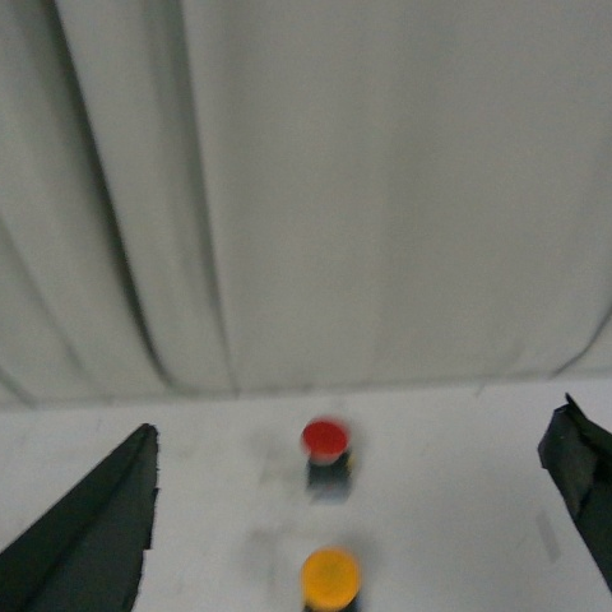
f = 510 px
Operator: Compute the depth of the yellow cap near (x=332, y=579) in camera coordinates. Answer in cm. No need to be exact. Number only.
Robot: 31
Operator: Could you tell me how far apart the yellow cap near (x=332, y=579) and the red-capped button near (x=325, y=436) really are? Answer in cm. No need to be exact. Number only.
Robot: 11
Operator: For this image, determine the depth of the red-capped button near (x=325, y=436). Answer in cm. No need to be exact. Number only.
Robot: 39
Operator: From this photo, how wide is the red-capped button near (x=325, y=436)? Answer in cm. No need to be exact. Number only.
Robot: 3
